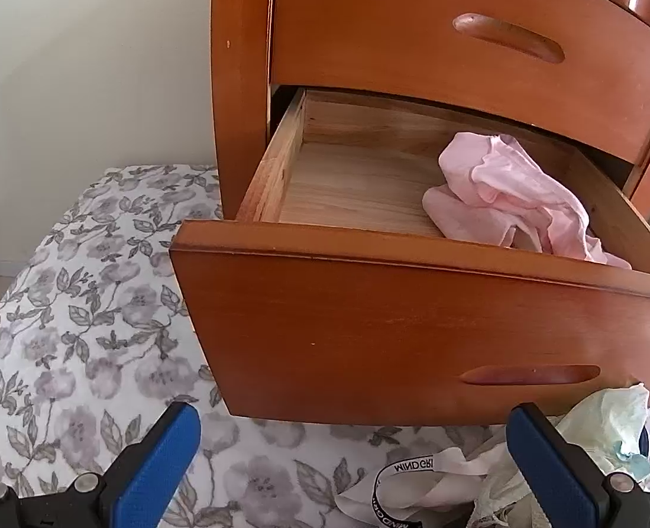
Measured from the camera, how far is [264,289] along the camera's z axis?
0.452 ft

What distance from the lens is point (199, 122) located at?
668mm

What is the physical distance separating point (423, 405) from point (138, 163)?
31.11 inches

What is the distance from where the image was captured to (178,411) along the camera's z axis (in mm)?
99

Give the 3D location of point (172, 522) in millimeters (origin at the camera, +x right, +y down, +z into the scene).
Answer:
(-148, 233, 250)

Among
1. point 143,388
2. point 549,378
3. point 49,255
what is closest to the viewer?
point 549,378

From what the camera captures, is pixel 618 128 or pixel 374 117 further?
pixel 374 117

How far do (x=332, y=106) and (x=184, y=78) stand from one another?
0.405 metres

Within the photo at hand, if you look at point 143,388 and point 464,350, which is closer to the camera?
point 464,350

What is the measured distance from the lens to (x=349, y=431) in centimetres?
33.5

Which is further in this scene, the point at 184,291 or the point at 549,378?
the point at 549,378

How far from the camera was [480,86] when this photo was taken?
256 millimetres

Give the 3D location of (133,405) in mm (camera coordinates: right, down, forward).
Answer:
(-213, 148, 335)

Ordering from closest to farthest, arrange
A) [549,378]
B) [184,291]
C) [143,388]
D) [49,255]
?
[184,291] → [549,378] → [143,388] → [49,255]

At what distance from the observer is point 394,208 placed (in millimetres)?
322

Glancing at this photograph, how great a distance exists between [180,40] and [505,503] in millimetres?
791

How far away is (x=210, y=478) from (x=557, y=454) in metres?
0.318

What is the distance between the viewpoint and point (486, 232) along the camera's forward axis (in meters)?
0.247

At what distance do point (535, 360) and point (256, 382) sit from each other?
0.501ft

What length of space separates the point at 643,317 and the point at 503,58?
0.221 m

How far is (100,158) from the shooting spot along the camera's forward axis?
0.721 metres

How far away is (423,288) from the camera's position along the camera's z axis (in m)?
0.133

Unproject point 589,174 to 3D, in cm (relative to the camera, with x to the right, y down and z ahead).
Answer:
(31.5, -11.8, 34.5)
